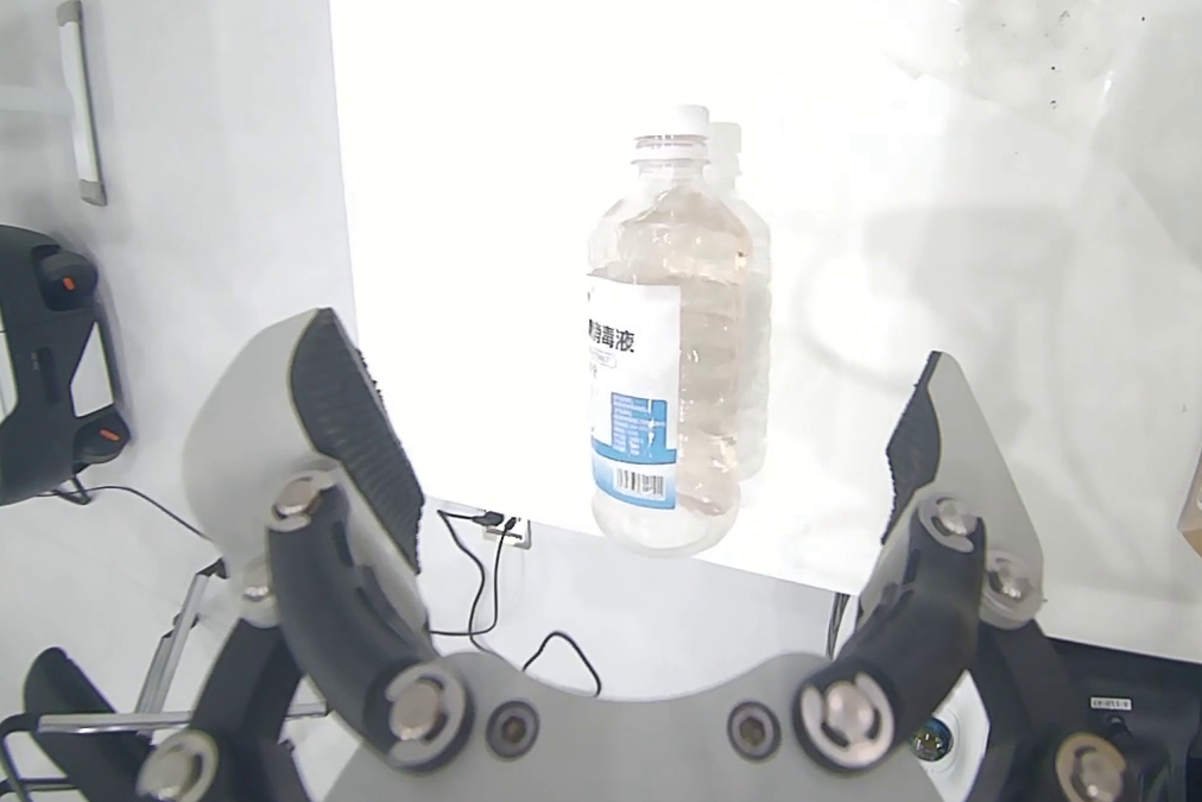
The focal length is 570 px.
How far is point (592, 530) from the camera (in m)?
0.317
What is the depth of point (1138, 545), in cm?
22.5
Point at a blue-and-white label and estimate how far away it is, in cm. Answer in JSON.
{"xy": [631, 322], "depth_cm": 20.9}
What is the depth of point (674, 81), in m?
0.247
